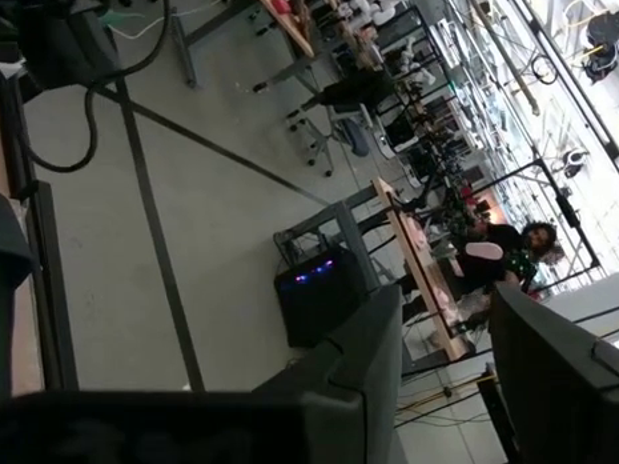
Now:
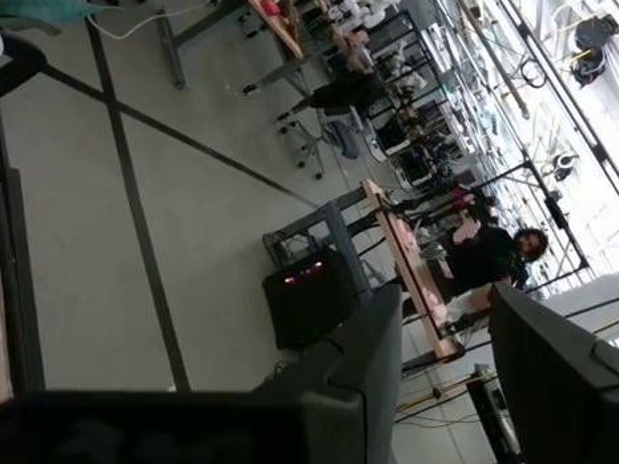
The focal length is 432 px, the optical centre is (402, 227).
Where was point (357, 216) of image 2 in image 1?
[367, 214]
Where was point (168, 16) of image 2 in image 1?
[179, 15]
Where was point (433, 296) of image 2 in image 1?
[444, 295]
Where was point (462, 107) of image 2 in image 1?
[471, 103]
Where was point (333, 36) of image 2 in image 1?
[343, 33]
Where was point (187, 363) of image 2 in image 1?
[200, 361]
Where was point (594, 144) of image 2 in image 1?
[606, 141]
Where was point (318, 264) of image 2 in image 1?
[329, 262]
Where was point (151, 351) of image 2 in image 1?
[165, 349]
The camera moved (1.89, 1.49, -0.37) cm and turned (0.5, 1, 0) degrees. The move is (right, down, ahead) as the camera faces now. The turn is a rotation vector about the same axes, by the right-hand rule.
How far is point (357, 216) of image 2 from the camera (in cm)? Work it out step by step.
In image 1: (367, 214)
Lens distortion: small
With the camera's turn undone = (367, 214) rotated by (-0.5, -1, 0) degrees = (359, 218)
Parallax in x = 359 - 357 = 2 px, too small to triangulate
Depth by eye ≈ 334.1 cm
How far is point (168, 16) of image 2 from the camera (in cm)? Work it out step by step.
In image 1: (179, 15)
Lens distortion: small
With the camera's turn undone = (179, 15) rotated by (-0.5, -1, 0) degrees = (170, 18)
Parallax in x = 170 - 168 = 2 px, too small to triangulate
Depth by eye ≈ 283.5 cm
